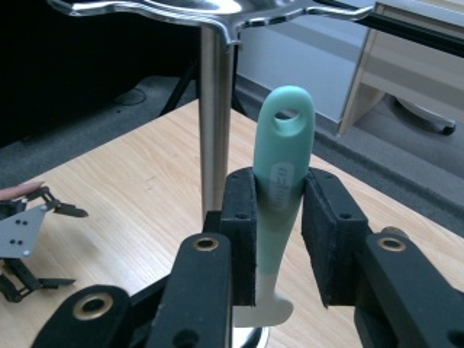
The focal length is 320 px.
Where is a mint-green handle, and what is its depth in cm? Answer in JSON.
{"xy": [284, 135], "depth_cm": 9.2}
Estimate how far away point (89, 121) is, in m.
1.643
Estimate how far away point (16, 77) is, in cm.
125.5
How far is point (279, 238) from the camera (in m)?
0.132
